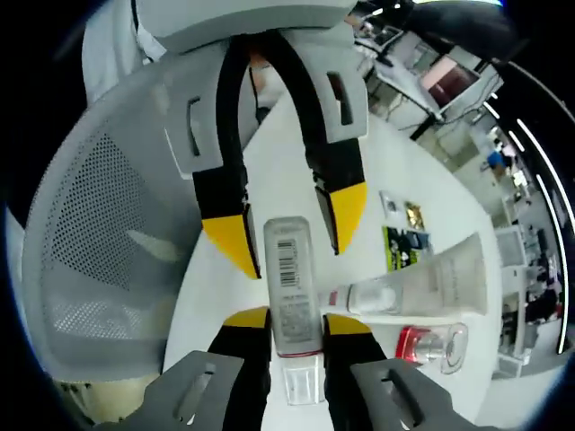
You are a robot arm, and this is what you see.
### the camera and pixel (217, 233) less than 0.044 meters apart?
No

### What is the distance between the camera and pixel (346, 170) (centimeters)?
~8.5 centimeters

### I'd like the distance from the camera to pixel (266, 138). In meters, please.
~0.311 meters

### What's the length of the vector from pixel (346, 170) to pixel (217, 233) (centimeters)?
~6.7 centimeters

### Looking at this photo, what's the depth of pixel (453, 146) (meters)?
~2.407 meters

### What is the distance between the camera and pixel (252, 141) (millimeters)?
~299 millimeters

